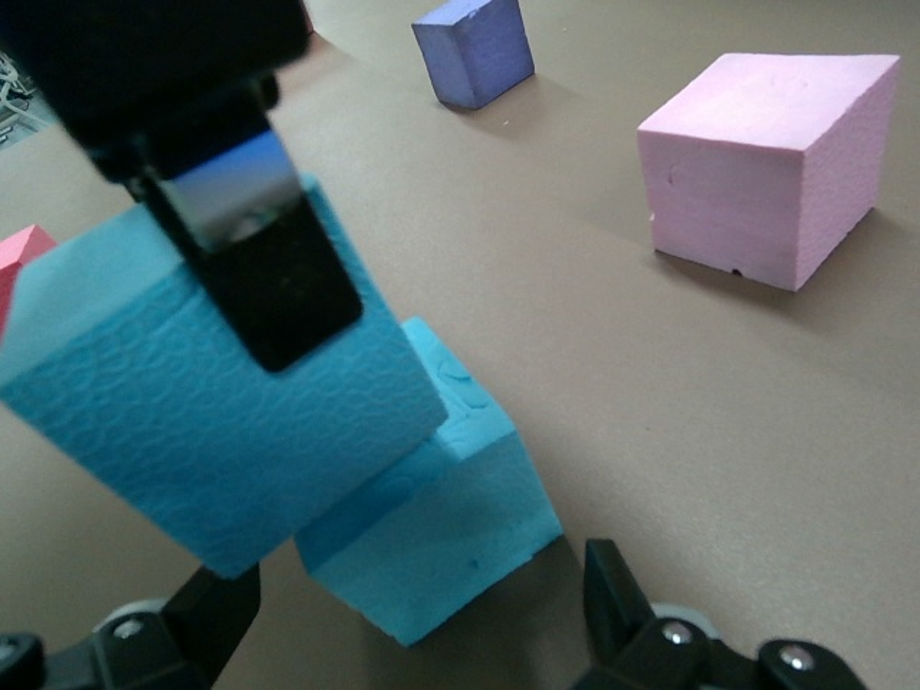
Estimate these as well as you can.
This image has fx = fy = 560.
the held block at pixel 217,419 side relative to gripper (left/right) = left
